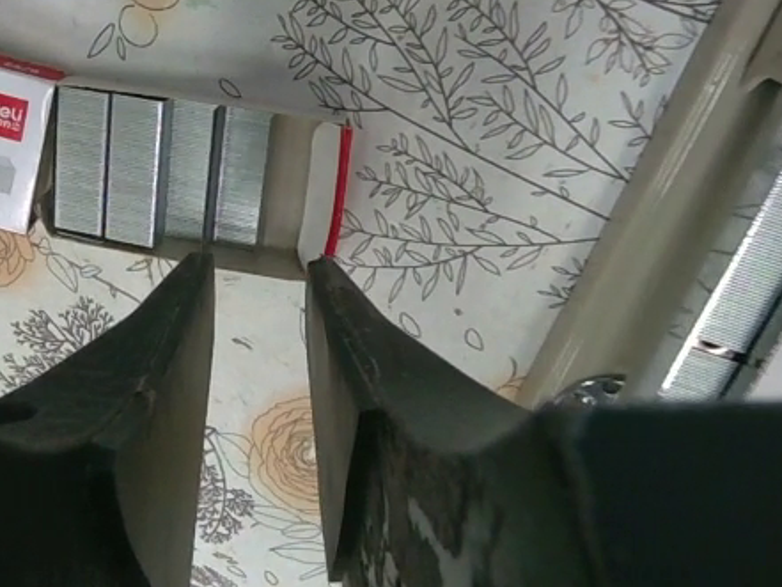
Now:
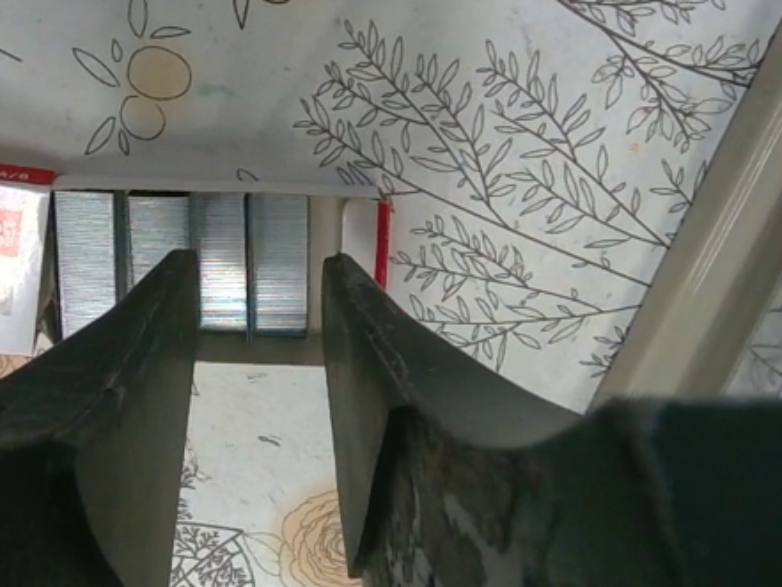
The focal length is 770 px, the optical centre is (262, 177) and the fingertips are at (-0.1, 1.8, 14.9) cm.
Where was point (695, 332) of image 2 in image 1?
[644, 264]
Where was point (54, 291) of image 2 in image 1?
[51, 179]
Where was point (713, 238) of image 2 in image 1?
[664, 170]
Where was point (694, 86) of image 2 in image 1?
[653, 19]
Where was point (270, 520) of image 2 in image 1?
[241, 421]
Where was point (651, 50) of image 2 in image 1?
out of view
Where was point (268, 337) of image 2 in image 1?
[239, 248]
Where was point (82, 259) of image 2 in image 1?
[76, 150]
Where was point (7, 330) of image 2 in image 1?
[7, 207]
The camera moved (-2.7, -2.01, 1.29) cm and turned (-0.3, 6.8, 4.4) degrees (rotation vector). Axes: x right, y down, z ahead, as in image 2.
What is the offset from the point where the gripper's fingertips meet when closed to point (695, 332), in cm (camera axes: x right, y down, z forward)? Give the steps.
Same point in image 1: (644, 264)
Lens distortion: small
Corrected for the turn = (644, 264) rotated by (0.3, -6.8, -4.4) degrees = (541, 231)
Shift in x = 541 − 695 = -154 px
Pixels from centre = 541 − 262 = 279 px
Depth = (focal length × move right − pixels from centre × move ahead) / shift = (770 × (-2.7) − 279 × 1.29) / (-154) = (-2079 − 359.91) / (-154) = -2438.91 / (-154) = 15.8 cm
Right of the camera = (x − centre x) × depth / focal length = (695 − 262) × 15.8 / 770 = 8.9 cm
Down from the camera = (y − centre y) × depth / focal length = (332 − 177) × 15.8 / 770 = 3.2 cm
From the fingertips = (right, down, depth) − fingertips = (8.9, 3.2, 15.8) − (-0.1, 1.8, 14.9) = (9.0, 1.4, 0.9) cm
If I closed now, would that point be between the fingertips? no
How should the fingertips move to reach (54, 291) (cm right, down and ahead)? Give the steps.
Same point in image 1: (51, 179)
Lens distortion: small
Corrected for the turn = (51, 179) rotated by (0.3, -6.8, -4.4) degrees = (-50, 195)
Shift in x = -50 − 54 = -104 px
Pixels from centre = -50 − 262 = -312 px
Depth = (focal length × move right − pixels from centre × move ahead) / shift = (770 × (-2.7) − (-312) × 1.29) / (-104) = (-2079 − (-402.48)) / (-104) = -1676.52 / (-104) = 16.1 cm
Right of the camera = (x − centre x) × depth / focal length = (54 − 262) × 16.1 / 770 = -4.3 cm
Down from the camera = (y − centre y) × depth / focal length = (291 − 177) × 16.1 / 770 = 2.4 cm
From the fingertips = (right, down, depth) − fingertips = (-4.3, 2.4, 16.1) − (-0.1, 1.8, 14.9) = (-4.2, 0.6, 1.2) cm
If I closed now, would that point be between the fingertips? maybe
